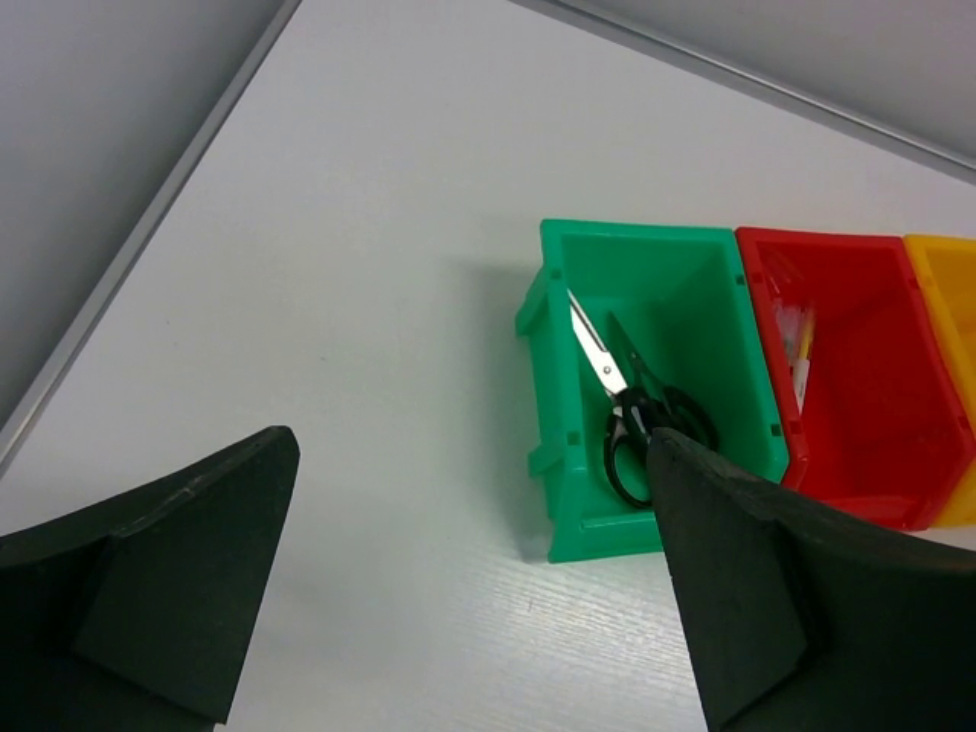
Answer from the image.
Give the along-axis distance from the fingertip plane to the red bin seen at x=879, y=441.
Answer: 11.6 cm
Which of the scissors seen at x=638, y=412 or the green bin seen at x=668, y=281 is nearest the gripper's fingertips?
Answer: the scissors
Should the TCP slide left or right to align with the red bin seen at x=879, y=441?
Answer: right
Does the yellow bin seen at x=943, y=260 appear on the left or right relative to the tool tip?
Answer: right
